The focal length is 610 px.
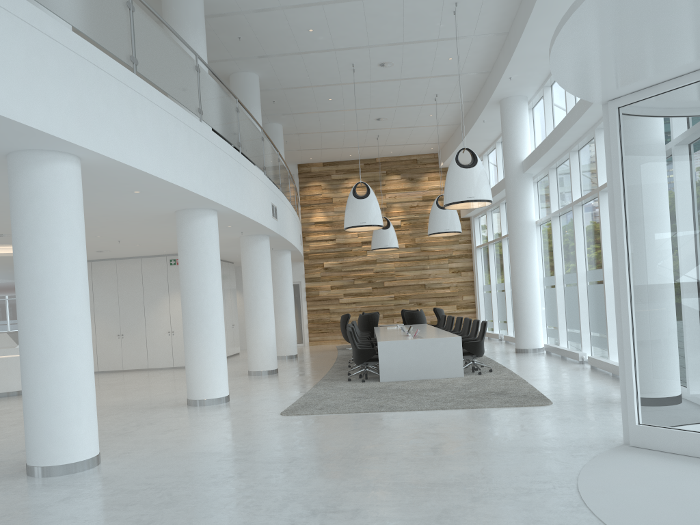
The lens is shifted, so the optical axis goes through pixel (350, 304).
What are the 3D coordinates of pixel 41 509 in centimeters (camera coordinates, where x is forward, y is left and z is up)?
(474, 241, -160)

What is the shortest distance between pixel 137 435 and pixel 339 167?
16.3m

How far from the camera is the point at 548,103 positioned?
13.7 meters

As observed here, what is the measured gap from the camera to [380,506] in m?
4.31

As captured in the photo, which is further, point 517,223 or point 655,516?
point 517,223

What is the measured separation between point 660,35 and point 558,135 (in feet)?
25.5

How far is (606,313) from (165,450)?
7774mm

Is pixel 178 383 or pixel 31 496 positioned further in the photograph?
pixel 178 383

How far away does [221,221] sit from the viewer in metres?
11.0

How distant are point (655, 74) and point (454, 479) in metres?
3.62

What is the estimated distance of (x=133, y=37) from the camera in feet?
22.7

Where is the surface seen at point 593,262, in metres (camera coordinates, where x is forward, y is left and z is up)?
(11.62, -4.67, 0.81)

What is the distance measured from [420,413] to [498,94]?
953 cm

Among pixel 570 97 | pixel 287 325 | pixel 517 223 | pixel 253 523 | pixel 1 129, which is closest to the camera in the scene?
pixel 253 523

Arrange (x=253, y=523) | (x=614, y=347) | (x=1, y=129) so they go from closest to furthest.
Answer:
(x=253, y=523)
(x=1, y=129)
(x=614, y=347)

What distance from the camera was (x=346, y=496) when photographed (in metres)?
4.58

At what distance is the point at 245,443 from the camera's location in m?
6.61

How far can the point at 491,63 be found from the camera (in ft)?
45.2

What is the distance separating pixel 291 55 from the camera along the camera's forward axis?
12655 millimetres

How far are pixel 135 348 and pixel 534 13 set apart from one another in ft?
40.9

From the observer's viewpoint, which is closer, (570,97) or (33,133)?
(33,133)

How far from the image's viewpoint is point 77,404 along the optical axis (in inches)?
231

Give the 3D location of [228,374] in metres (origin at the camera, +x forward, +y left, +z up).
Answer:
(14.08, 2.82, -1.62)
